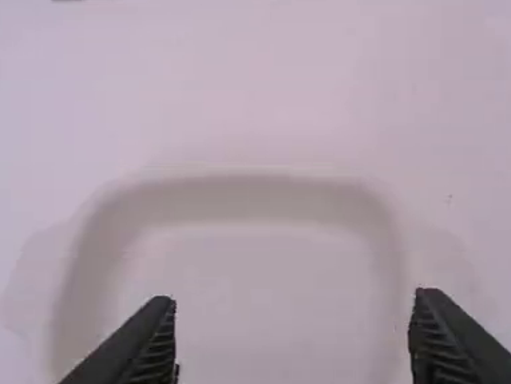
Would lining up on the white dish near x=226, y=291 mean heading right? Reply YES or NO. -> NO.
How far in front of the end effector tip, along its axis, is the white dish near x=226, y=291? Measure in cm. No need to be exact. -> Roughly 17 centimeters ahead of the tips.
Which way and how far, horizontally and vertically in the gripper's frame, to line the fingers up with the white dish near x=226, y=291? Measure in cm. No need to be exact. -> Shift 4 centimeters left and 15 centimeters down.
